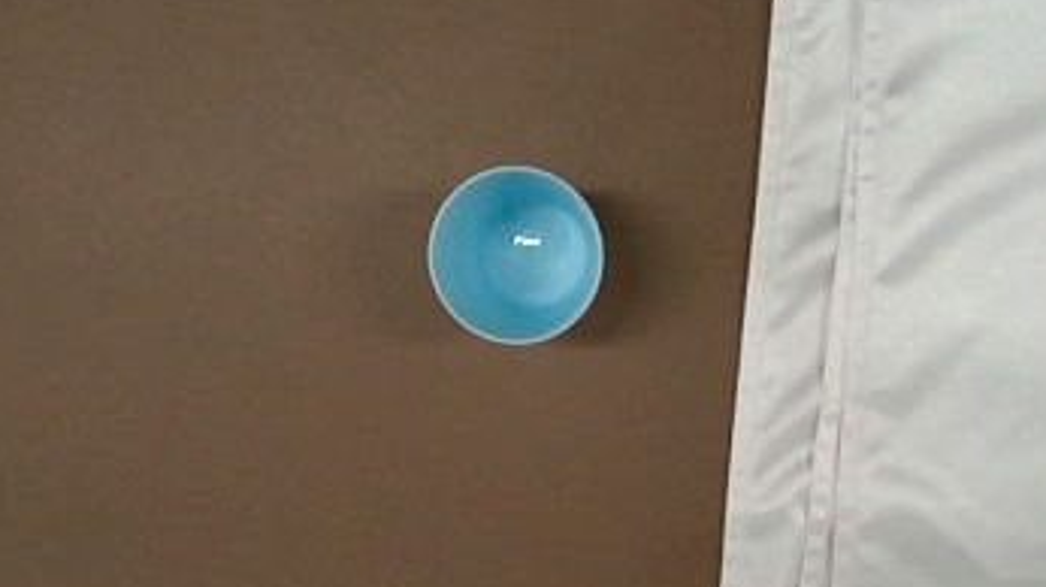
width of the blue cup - 8.2 cm.
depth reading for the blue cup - 58.7 cm.
